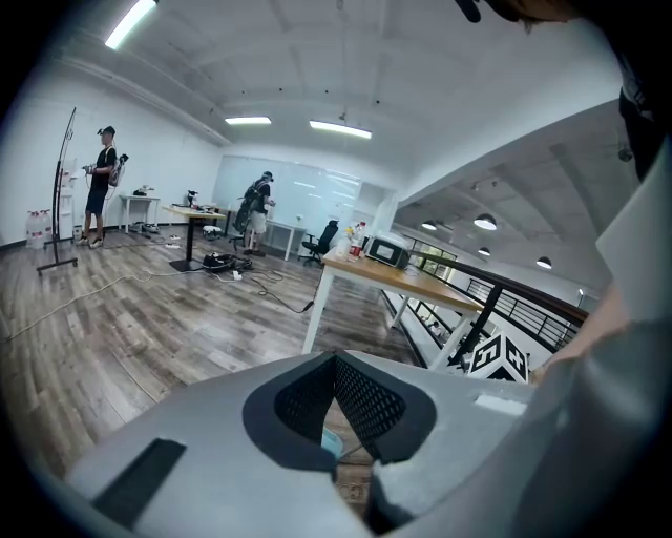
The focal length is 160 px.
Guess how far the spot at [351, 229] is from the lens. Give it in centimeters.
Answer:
80.8 cm
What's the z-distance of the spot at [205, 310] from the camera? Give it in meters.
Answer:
1.138 m
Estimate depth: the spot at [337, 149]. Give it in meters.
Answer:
3.662 m
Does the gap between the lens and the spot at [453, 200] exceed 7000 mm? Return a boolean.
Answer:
false
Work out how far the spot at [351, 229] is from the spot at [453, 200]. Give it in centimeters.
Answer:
612.5 cm
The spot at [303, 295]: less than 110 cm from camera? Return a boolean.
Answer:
false
